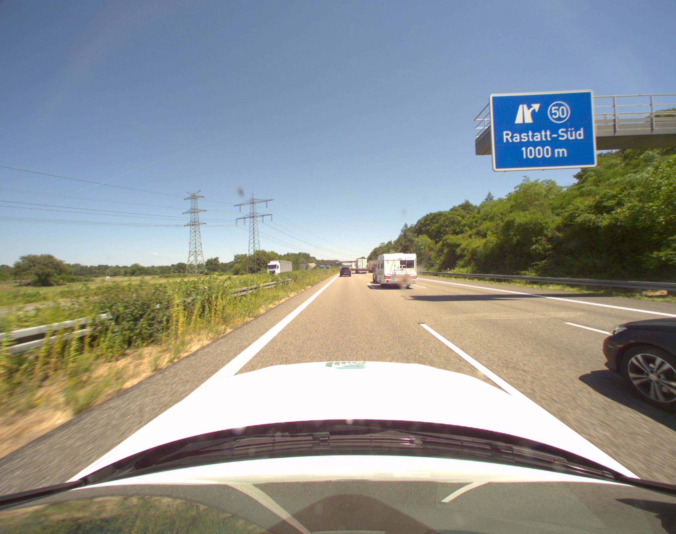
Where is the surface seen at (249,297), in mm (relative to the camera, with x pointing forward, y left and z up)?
(10075, 3710, -1266)

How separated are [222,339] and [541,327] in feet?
24.7

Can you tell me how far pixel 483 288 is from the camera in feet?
56.6

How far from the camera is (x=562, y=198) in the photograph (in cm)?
2670

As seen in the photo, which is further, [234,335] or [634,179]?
[634,179]

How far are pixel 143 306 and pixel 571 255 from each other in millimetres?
25837

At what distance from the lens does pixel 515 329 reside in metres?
5.98

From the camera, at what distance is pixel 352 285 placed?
22.1 metres

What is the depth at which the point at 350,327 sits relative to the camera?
6.58 meters

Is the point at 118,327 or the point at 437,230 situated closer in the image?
the point at 118,327

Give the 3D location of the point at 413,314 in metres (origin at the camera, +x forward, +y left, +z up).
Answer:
(8.24, -2.29, -1.56)

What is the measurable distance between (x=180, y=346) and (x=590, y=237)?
24.7 metres

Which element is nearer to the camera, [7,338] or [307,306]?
[7,338]

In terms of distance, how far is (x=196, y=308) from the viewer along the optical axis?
6.63 meters

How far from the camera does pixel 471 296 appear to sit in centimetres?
1246

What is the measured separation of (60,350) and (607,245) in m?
26.0

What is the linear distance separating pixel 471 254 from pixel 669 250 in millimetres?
23528

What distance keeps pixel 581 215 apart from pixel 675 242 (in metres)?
5.15

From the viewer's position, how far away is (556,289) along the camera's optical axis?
1550 cm

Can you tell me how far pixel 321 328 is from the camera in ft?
21.0

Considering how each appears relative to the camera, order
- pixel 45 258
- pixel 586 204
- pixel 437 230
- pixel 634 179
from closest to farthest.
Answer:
pixel 634 179
pixel 586 204
pixel 437 230
pixel 45 258

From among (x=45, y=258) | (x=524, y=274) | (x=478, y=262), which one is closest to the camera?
(x=524, y=274)

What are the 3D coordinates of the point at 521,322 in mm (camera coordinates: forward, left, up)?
(6746, -4759, -1490)
